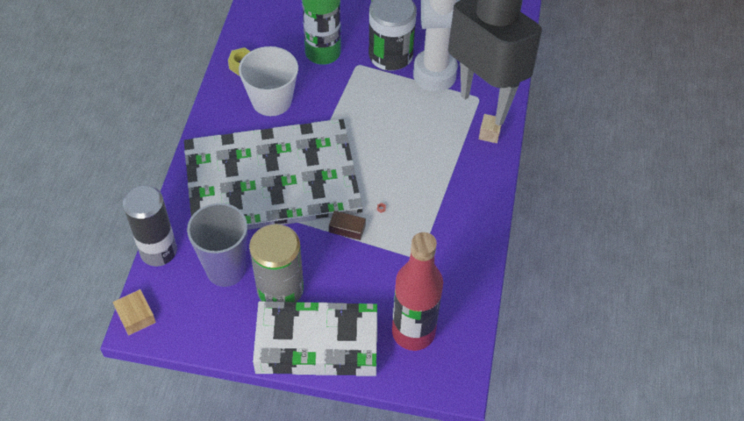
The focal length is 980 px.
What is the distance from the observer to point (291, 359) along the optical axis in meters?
1.282

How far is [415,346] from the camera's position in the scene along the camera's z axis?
4.338 feet

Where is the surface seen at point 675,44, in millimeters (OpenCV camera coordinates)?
(893, -490, 2889)

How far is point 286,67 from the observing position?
5.086 ft

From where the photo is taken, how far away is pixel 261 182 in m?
1.467

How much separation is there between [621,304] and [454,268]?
1.123 m

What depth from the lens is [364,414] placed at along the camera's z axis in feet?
7.336

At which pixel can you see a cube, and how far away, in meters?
(490, 129), 1.512 meters

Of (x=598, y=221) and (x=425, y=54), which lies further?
(x=598, y=221)

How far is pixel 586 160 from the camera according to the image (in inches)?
104.24

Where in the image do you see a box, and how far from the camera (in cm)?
(316, 338), 129.9 cm

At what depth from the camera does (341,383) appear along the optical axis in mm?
1306

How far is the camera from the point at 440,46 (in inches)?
59.72

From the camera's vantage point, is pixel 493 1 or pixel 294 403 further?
pixel 294 403

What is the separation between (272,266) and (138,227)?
0.644 feet

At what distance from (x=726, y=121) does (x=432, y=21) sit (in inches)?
61.11

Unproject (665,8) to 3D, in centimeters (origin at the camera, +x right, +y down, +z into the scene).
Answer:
(88.9, -61.3, 297.0)

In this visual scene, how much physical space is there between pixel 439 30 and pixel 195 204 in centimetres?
45.1

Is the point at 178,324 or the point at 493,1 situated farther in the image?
the point at 178,324
